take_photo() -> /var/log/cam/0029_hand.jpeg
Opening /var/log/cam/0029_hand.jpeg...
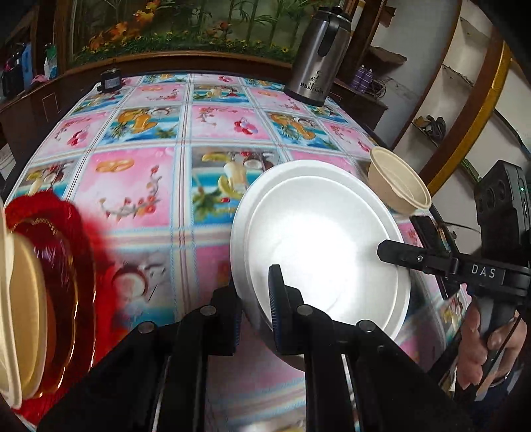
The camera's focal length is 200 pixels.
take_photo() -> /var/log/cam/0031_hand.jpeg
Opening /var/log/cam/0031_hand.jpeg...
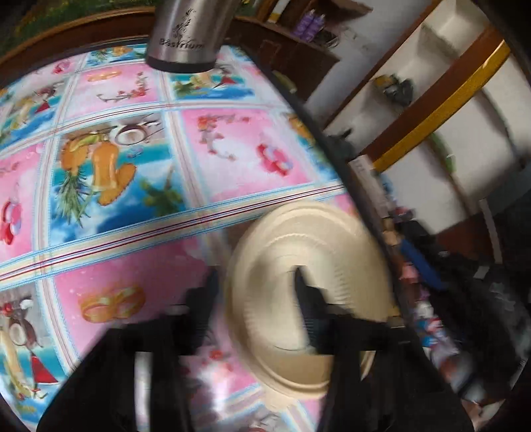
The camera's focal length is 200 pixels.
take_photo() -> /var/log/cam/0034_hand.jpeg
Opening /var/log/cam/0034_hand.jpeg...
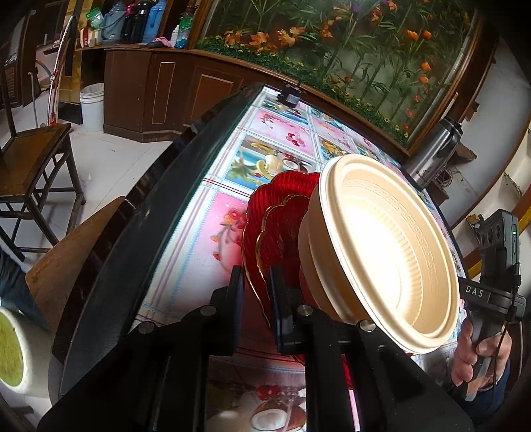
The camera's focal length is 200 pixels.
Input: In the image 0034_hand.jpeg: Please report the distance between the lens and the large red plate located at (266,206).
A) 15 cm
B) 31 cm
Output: A) 15 cm
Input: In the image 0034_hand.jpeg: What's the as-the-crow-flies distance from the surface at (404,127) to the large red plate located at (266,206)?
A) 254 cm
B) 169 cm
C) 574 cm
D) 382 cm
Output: B) 169 cm
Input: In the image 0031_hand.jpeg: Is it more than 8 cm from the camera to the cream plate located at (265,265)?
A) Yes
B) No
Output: A) Yes
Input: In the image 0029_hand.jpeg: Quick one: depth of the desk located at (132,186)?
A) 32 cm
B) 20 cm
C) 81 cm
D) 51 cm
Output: B) 20 cm
